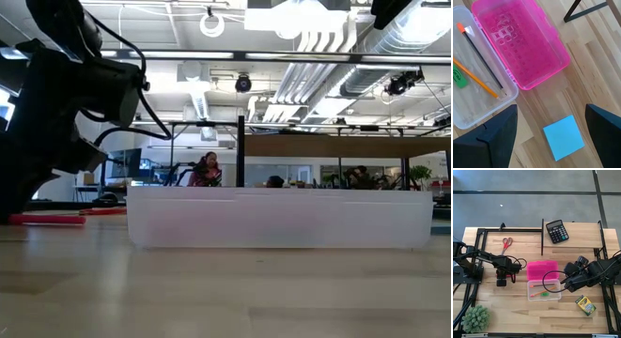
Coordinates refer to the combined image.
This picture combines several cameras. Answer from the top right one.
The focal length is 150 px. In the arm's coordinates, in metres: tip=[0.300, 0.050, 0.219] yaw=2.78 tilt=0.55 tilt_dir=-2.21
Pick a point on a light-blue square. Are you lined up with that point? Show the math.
Light-blue square: pixel (563, 137)
Where the gripper would land: (525, 109)
Offset right in the picture ≈ 0.088 m
Offset up in the picture ≈ -0.062 m
Picture right, in the arm's axes = (cos(yaw), sin(yaw)) = (cos(2.78), sin(2.78)) = (-0.935, 0.354)
Picture up, in the arm's axes = (-sin(yaw), cos(yaw)) = (-0.354, -0.935)
Move = offset right × picture right + offset up × picture up = 0.088 × (-0.935, 0.354) + (-0.062) × (-0.354, -0.935) = (-0.060, 0.089) m
Target = tip + move = (0.300, 0.050) + (-0.060, 0.089) = (0.240, 0.139) m
Length of the move = √((-0.060)² + 0.089²) = 0.107 m
Lined up (within 0.02 m)? 0.107 ≥ 0.02, so no
